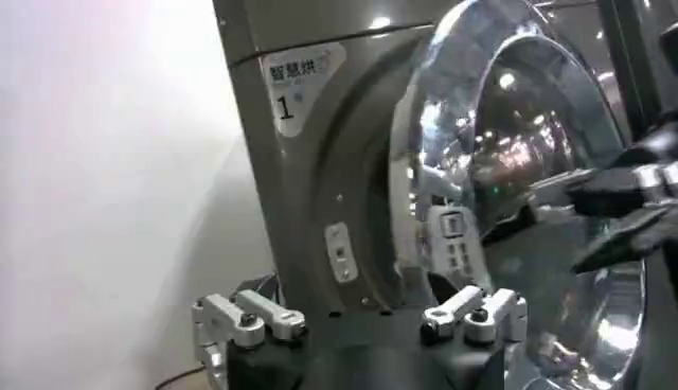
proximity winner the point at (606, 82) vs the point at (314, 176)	The point at (314, 176).
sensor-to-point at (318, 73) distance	499 mm.
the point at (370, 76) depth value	508 mm.
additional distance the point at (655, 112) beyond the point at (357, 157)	124 mm.
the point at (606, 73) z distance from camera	619 mm.
